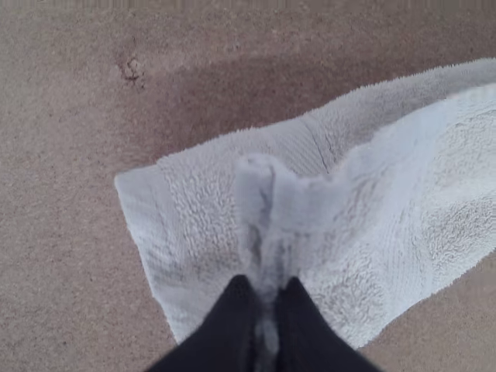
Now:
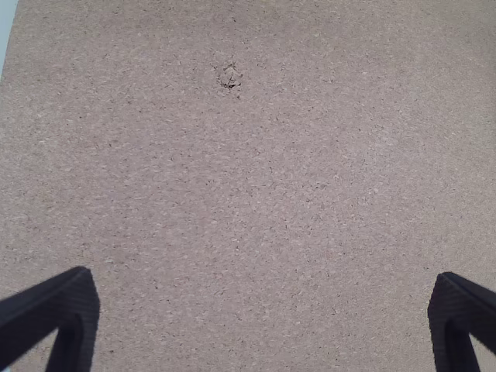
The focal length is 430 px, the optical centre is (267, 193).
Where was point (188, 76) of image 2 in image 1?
[96, 80]
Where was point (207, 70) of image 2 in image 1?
[112, 71]
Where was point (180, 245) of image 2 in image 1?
[105, 236]
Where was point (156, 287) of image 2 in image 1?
[91, 278]
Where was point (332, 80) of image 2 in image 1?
[237, 50]
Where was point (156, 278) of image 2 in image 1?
[90, 269]
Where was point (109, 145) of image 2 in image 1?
[38, 157]
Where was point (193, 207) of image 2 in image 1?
[112, 199]
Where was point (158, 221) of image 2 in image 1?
[84, 217]
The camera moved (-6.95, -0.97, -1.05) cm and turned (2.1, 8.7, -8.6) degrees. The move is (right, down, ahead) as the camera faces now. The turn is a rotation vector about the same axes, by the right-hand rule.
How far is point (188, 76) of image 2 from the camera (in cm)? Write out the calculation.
Match in image 1: (96, 80)
Lens distortion: too large to triangulate
Depth by eye ≈ 19.4 cm
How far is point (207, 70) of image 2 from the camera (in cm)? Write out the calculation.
Match in image 1: (112, 71)
Lens distortion: too large to triangulate
Depth by eye ≈ 19.6 cm
